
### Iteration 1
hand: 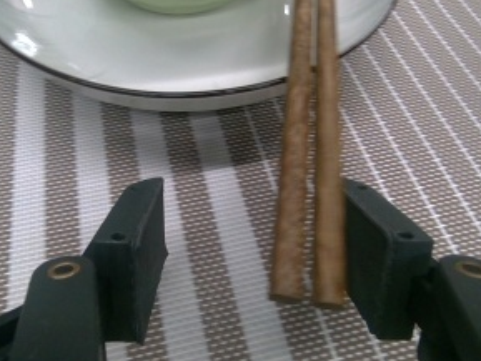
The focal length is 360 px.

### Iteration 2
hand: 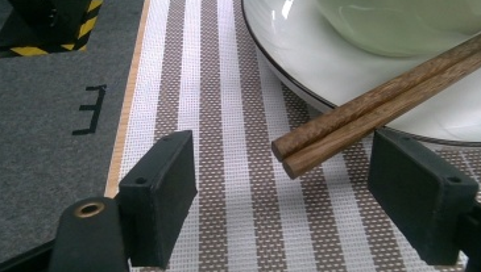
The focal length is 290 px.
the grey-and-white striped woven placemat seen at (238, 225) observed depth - 0.119 meters
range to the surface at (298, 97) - 0.153 meters
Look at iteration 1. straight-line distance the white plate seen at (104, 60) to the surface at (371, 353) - 0.141 meters
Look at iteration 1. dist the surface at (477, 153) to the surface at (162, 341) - 0.134 meters
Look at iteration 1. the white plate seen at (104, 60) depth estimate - 0.143 meters
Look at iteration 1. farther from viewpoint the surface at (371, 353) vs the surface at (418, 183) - The surface at (418, 183)
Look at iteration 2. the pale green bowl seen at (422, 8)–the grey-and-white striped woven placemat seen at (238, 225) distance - 0.114 meters
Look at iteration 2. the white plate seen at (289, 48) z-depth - 0.160 meters
